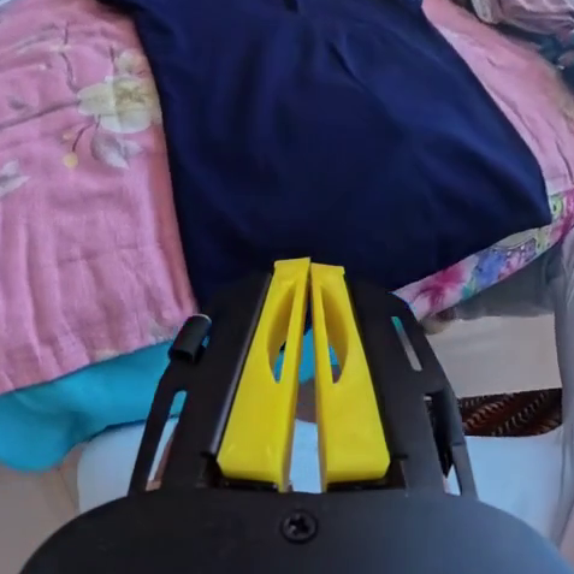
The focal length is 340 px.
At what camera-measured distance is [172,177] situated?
0.279 m

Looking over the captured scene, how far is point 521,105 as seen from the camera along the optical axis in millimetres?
442

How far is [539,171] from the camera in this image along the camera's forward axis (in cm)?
39.3

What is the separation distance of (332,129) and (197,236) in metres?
0.173

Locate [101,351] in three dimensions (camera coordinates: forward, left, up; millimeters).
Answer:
(245, 146, -53)

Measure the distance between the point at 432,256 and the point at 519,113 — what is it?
0.353 m

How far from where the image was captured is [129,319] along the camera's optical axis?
25.0 centimetres

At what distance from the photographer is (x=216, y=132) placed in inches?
11.51

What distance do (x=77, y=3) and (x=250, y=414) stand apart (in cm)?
57.1

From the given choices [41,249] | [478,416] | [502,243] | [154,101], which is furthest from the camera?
[478,416]

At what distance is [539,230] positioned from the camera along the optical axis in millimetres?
436

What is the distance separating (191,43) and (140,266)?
0.901ft

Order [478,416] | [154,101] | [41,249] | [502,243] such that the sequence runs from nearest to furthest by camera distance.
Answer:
[41,249], [154,101], [502,243], [478,416]

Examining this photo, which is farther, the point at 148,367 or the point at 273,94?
the point at 273,94

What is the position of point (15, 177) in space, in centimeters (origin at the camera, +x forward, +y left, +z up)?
(24.6, 25.5, 9.5)

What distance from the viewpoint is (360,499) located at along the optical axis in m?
0.052

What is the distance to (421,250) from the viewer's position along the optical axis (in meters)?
0.327

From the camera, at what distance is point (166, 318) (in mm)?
259

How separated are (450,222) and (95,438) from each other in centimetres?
41.1

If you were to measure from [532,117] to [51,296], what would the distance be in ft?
2.318

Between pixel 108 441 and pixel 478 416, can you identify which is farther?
pixel 478 416

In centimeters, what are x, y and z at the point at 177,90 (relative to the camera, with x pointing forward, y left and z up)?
(29.8, 11.4, 19.6)
